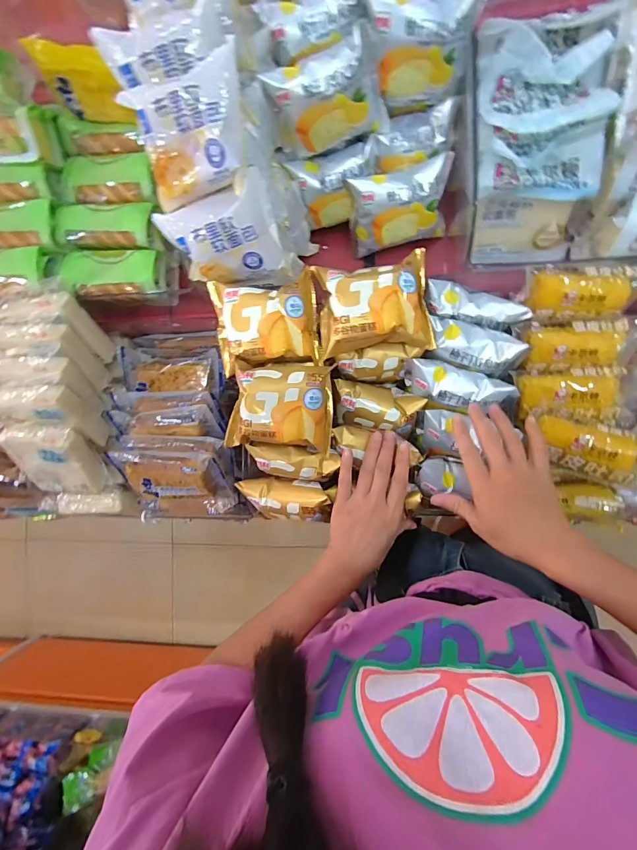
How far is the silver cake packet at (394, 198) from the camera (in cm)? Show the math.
Endpoints: (347, 185), (454, 156)
Real span ≈ 14.1 cm
Span in the image = √((454 − 347)² + (185 − 156)²) = 111 px
Focal length ≈ 400 px
Depth = focal length × real span / span in the image = 400 × 14.1 / 111 = 50.8 cm
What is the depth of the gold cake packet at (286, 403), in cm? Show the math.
Endpoints: (230, 417), (333, 417)
Real span ≈ 11.3 cm
Span in the image = 333 − 230 = 103 px
Depth = focal length × real span / span in the image = 400 × 11.3 / 103 = 43.9 cm
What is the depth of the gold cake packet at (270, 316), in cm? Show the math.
Endpoints: (217, 331), (317, 313)
Real span ≈ 11.6 cm
Span in the image = √((317 − 217)² + (331 − 313)²) = 102 px
Depth = focal length × real span / span in the image = 400 × 11.6 / 102 = 45.5 cm
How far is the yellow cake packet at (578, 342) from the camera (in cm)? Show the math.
Endpoints: (525, 336), (634, 324)
Real span ≈ 12.2 cm
Span in the image = √((634 − 525)² + (336 − 324)²) = 110 px
Depth = focal length × real span / span in the image = 400 × 12.2 / 110 = 44.4 cm
